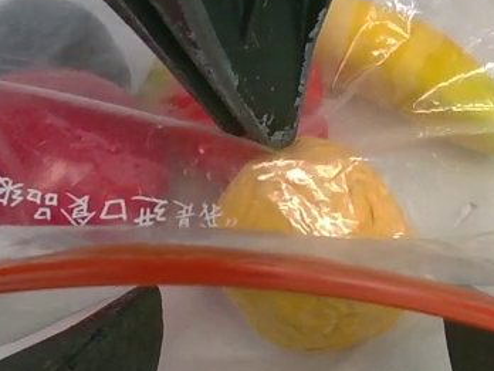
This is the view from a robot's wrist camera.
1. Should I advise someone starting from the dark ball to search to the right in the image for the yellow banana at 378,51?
yes
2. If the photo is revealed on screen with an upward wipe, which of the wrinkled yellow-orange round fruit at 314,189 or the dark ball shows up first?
the wrinkled yellow-orange round fruit
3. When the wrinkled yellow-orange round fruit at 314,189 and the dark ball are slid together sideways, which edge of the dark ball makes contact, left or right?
right
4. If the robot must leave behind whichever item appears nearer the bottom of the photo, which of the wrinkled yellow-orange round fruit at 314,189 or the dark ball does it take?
the dark ball
